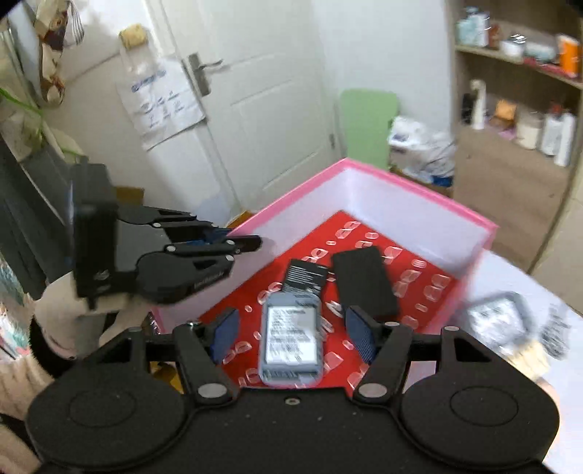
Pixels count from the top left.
camera to the pink box @ (418,189) distance pls
Roughly is fine.
approximately 28 centimeters
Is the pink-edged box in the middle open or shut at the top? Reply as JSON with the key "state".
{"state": "open"}
If you measured from the camera, would the spot at (129,80) or the red liner @ (418,291) be closer?
the red liner @ (418,291)
Please compute the straight-line distance between the white counter @ (510,277) and the thin black battery @ (306,274). Roughly is fine.
approximately 29 centimeters
camera to the thin black battery @ (306,274) distance pls
Roughly is fine.
approximately 33 centimeters
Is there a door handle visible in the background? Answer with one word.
Yes
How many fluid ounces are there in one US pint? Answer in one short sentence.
There are 16 US fluid ounces in one US pint.
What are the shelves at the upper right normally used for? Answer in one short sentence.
They are normally used for storing and displaying items.
